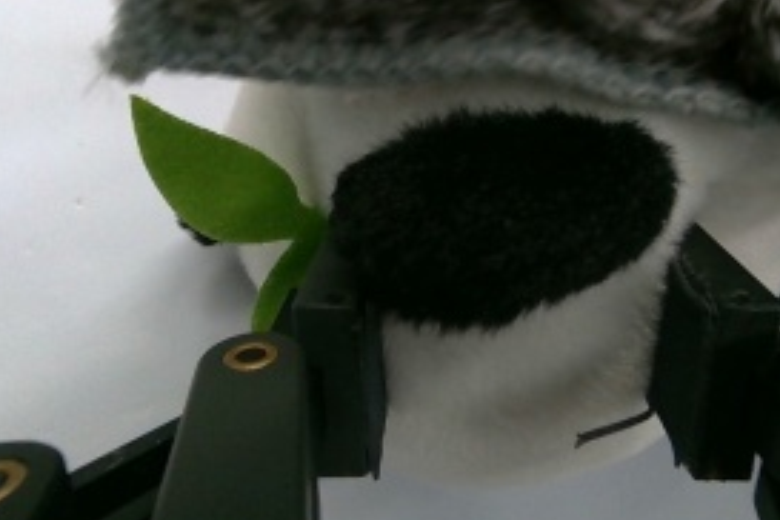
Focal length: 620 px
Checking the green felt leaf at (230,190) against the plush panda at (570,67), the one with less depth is the plush panda.
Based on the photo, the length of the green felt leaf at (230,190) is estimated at 2.7 cm.
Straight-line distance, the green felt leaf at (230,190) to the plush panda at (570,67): 5.5 cm.
